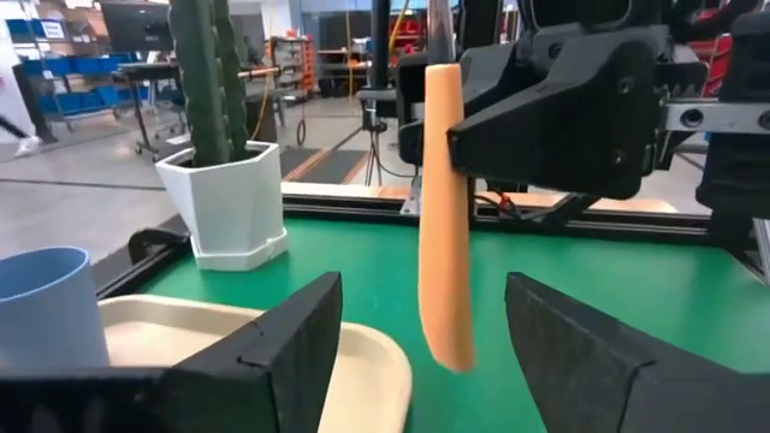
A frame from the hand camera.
How about the orange handle, does it exceed 2.6 cm across?
Answer: No
From where the camera stands, is the cup or the orange handle closer?
Answer: The orange handle
What does the orange handle measure lengthwise?
Answer: 10.3 cm
